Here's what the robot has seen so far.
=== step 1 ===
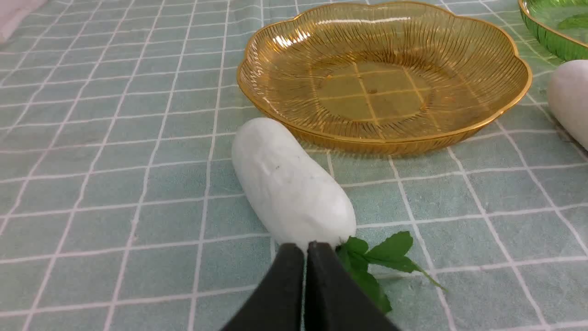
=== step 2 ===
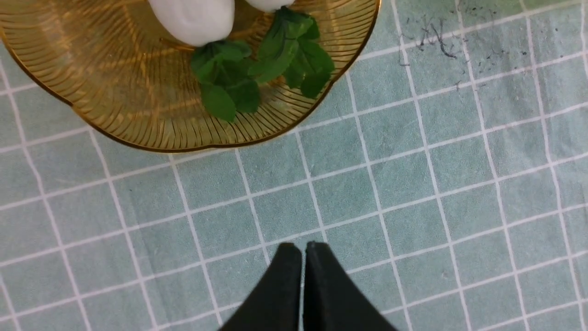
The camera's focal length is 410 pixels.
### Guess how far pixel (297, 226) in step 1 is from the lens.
9.0 in

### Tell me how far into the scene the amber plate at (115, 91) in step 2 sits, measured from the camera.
11.5 in

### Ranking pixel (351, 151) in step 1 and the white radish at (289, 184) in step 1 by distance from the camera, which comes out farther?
pixel (351, 151) in step 1

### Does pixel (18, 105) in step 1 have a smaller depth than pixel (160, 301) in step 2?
no

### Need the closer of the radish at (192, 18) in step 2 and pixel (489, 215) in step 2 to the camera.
the radish at (192, 18) in step 2

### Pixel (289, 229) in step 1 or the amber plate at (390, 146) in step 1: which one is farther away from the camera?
the amber plate at (390, 146) in step 1

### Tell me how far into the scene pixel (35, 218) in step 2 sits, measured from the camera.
11.9 in

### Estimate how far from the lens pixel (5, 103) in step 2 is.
11.6 in

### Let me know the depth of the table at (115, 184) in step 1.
12.6 in

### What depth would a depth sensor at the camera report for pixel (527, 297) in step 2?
13.3 in

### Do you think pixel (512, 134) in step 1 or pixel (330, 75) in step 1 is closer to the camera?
pixel (512, 134) in step 1

